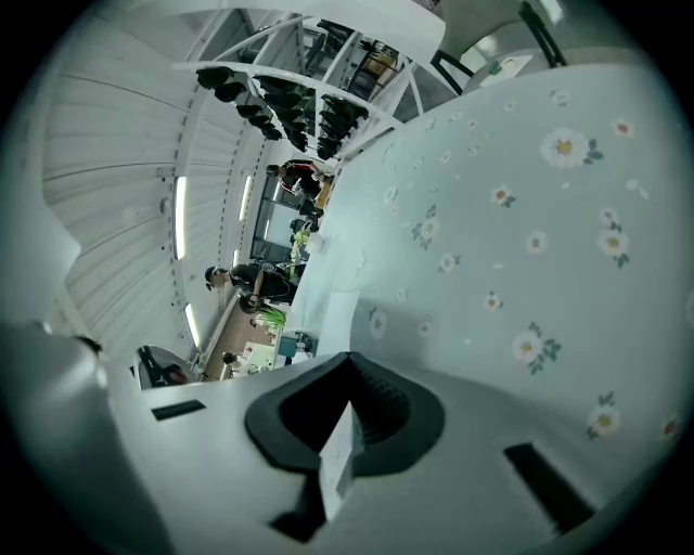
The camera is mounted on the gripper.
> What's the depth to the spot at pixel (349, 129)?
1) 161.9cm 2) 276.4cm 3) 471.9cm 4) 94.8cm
4
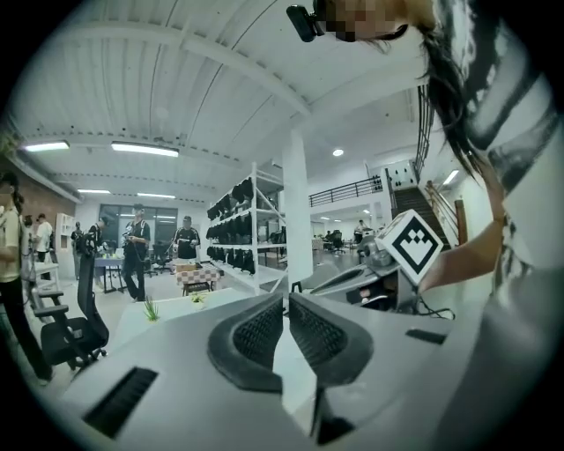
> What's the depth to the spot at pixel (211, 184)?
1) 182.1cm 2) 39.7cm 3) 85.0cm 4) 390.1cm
4
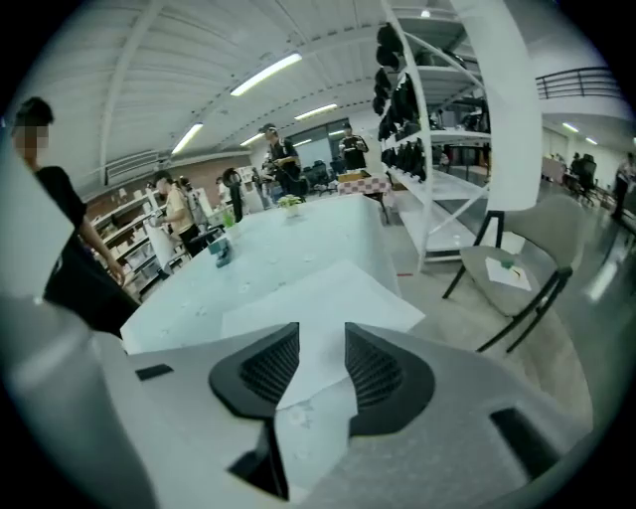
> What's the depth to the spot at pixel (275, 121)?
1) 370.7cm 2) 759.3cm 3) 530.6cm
1
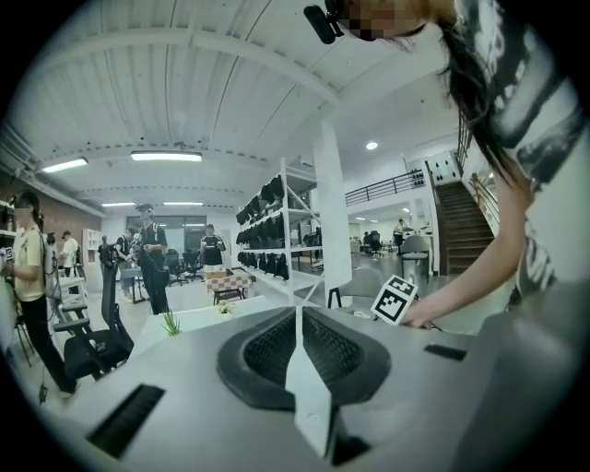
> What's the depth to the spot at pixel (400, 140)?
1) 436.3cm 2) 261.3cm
1
